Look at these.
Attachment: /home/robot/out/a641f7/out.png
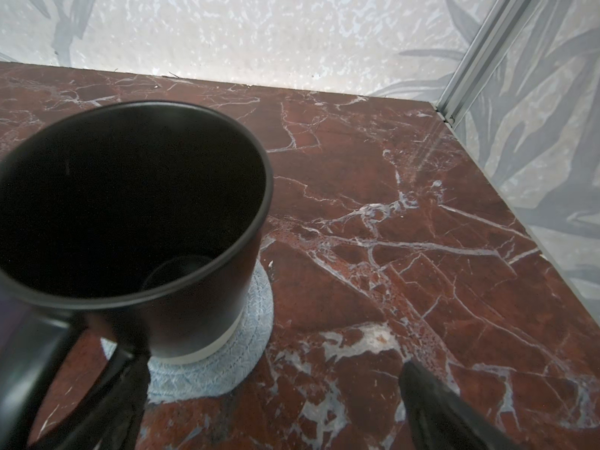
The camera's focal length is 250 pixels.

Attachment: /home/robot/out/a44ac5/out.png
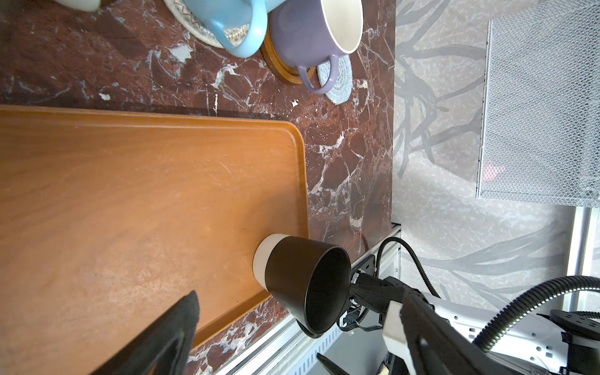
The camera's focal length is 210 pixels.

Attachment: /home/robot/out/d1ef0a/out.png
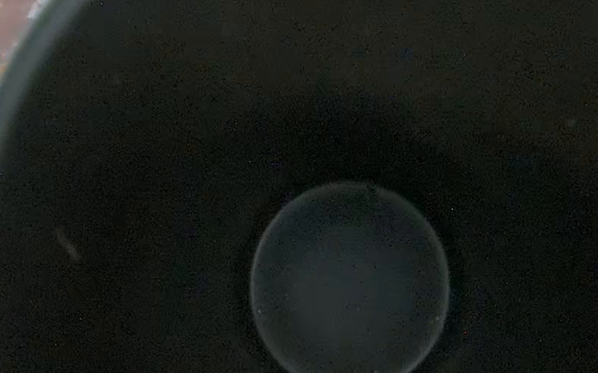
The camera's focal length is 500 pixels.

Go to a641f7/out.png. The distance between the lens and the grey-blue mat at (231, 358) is 5.6 in.
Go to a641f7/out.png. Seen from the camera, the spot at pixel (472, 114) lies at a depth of 17.1 in.
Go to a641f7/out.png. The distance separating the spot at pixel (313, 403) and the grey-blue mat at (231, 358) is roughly 2.0 in.
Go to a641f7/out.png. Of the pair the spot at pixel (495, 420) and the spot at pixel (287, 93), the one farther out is the spot at pixel (287, 93).
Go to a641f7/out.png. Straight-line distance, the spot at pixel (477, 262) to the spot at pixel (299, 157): 7.3 in.
